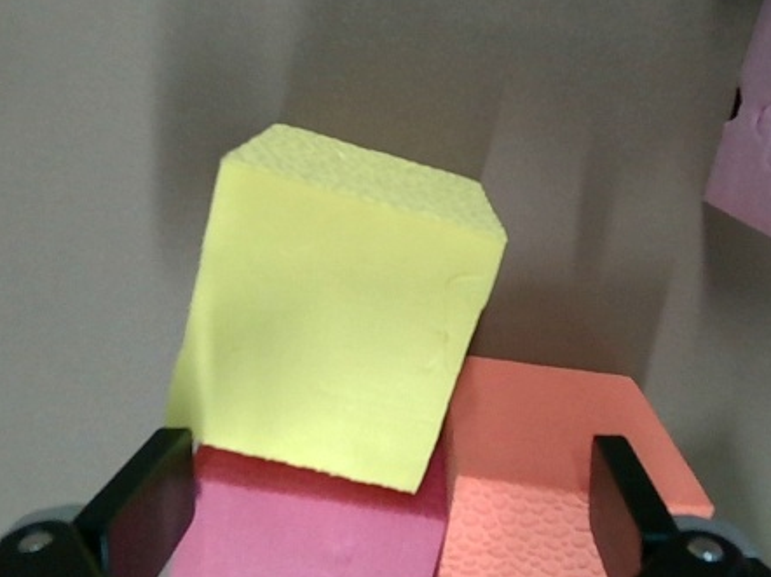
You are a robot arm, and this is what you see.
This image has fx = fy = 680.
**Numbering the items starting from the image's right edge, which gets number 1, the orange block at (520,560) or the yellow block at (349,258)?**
the orange block

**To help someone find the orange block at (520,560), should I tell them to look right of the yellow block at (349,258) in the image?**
yes

